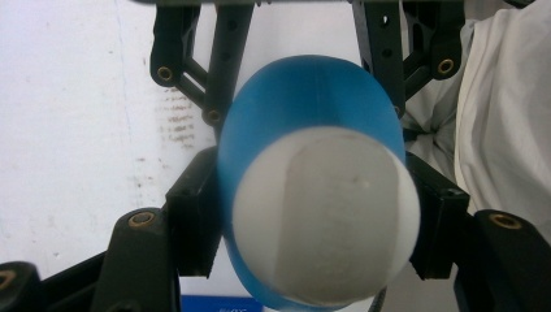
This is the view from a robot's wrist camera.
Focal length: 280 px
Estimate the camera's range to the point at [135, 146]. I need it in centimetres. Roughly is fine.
about 33 centimetres
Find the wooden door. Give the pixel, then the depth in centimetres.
not visible
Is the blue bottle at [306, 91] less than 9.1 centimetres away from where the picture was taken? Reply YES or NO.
YES
